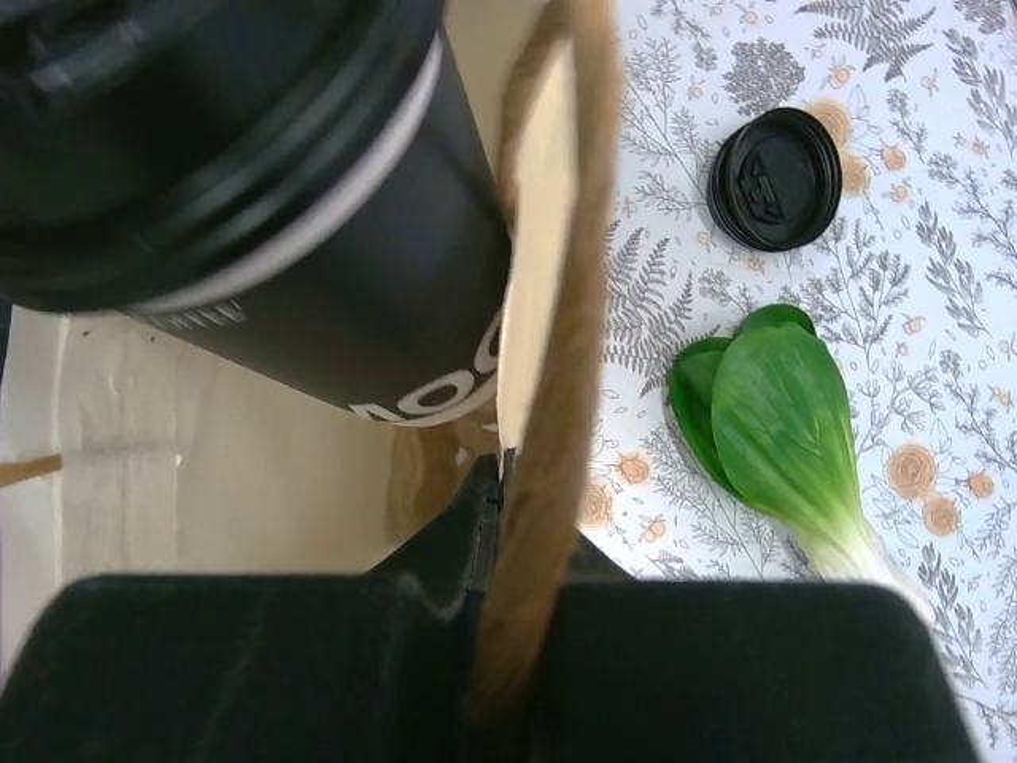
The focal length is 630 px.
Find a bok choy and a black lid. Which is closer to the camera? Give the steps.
Bok choy: pixel (757, 396), depth ~ 38.0 cm
Black lid: pixel (774, 178), depth ~ 42.8 cm
Depths: 38.0 < 42.8
Closer to the camera: bok choy
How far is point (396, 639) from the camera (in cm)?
3.5
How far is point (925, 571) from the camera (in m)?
0.45
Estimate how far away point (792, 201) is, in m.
0.43
